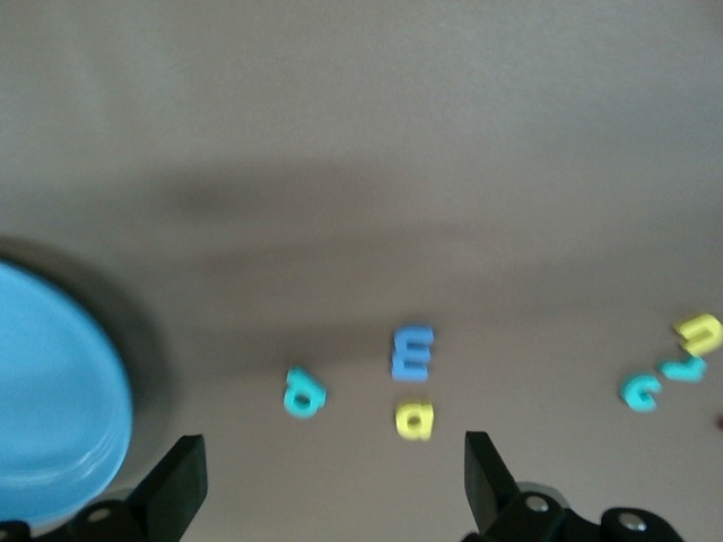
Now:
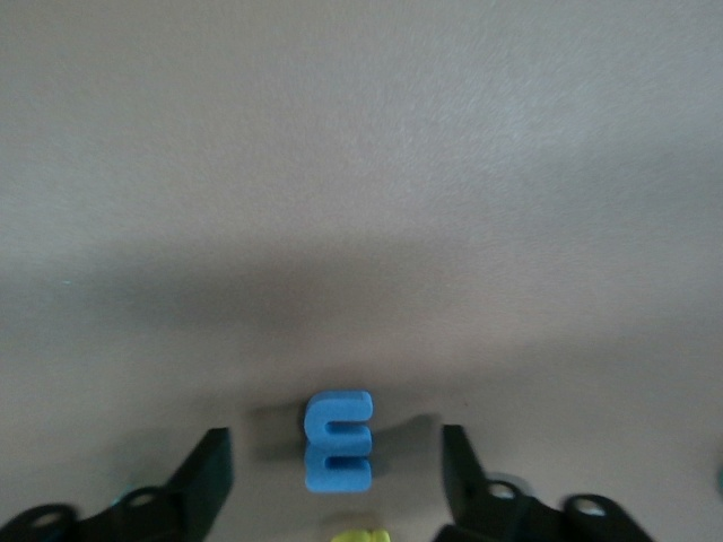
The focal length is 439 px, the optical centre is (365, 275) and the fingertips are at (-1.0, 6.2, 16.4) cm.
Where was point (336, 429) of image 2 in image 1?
[411, 348]
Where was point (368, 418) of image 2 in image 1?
[430, 342]
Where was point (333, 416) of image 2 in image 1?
[410, 340]
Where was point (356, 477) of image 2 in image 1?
[419, 373]
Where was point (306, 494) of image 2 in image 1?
[389, 381]
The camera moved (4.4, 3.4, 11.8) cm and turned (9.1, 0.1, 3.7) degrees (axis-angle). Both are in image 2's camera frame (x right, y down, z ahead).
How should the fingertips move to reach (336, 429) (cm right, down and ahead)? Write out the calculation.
In image 1: (411, 348)
Lens distortion: small
Without the rotation = (411, 348) rotated by (-9.1, -0.1, -3.7) degrees = (419, 419)
Disparity in x = 419 - 336 = 83 px
Pixels from centre = 419 - 365 = 54 px
Depth = (focal length * move right - pixels from centre * move ahead) / disparity = (439 * 4.4 - 54 * 11.8) / 83 = (1931.6 - 637.2) / 83 = 1294.4 / 83 = 15.6 cm
Right of the camera = (x - centre x) * depth / focal length = (336 - 365) * 15.6 / 439 = -1.0 cm
Down from the camera = (y - centre y) * depth / focal length = (429 - 275) * 15.6 / 439 = 5.5 cm
From the fingertips = (right, down, depth) - fingertips = (-1.0, 5.5, 15.6) - (-1.0, 6.2, 16.4) = (0.0, -0.7, -0.8) cm
Would closing now pinch that exact spot? yes
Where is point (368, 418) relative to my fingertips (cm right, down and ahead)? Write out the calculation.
In image 1: (430, 342)
Lens distortion: small
Without the rotation = (430, 342) rotated by (-9.1, -0.1, -3.7) degrees = (438, 411)
Disparity in x = 438 - 368 = 70 px
Pixels from centre = 438 - 365 = 73 px
Depth = (focal length * move right - pixels from centre * move ahead) / disparity = (439 * 4.4 - 73 * 11.8) / 70 = (1931.6 - 861.4) / 70 = 1070.2 / 70 = 15.3 cm
Right of the camera = (x - centre x) * depth / focal length = (368 - 365) * 15.3 / 439 = 0.1 cm
Down from the camera = (y - centre y) * depth / focal length = (418 - 275) * 15.3 / 439 = 5.0 cm
From the fingertips = (right, down, depth) - fingertips = (0.1, 5.0, 15.3) - (-1.0, 6.2, 16.4) = (1.1, -1.2, -1.1) cm
Would closing now pinch that exact spot? maybe
